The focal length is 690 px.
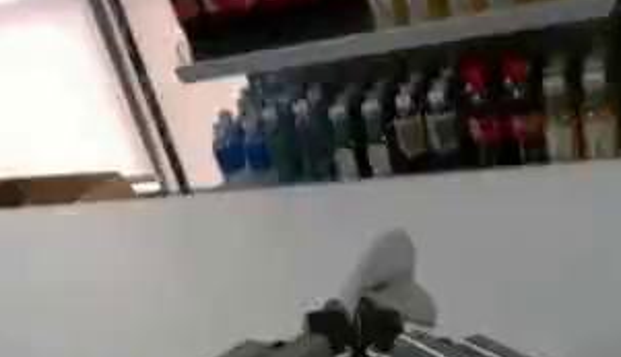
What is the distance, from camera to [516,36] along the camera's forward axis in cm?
134.8

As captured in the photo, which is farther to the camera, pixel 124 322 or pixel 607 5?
pixel 607 5

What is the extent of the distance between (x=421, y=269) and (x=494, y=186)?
0.357ft

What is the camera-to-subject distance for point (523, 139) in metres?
1.279

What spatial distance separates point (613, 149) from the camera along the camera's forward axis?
48.08 inches

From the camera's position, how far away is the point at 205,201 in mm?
646

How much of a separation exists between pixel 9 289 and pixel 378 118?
2.968ft

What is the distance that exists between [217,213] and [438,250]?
0.230m

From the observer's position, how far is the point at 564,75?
1242 mm

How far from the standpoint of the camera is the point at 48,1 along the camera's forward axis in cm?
232.8

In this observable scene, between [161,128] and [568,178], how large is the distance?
1.117m

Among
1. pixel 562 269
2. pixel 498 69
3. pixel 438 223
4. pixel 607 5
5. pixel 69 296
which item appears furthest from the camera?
pixel 498 69

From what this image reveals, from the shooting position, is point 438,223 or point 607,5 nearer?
point 438,223

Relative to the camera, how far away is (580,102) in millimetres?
1241

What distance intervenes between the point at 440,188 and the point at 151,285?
0.774 feet

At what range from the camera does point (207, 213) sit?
62.0 cm

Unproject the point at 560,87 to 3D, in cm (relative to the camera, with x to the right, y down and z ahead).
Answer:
(45.1, -16.3, 121.5)

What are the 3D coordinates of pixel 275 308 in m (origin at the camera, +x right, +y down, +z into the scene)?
(-0.023, 0.086, 0.454)

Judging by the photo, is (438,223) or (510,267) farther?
(438,223)

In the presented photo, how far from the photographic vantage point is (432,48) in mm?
1482

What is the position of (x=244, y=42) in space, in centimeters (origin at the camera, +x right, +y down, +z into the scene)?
(-13.6, -28.3, 143.1)

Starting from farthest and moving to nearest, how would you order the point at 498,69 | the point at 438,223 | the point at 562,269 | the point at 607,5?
the point at 498,69 → the point at 607,5 → the point at 438,223 → the point at 562,269

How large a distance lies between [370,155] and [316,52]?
0.239 meters
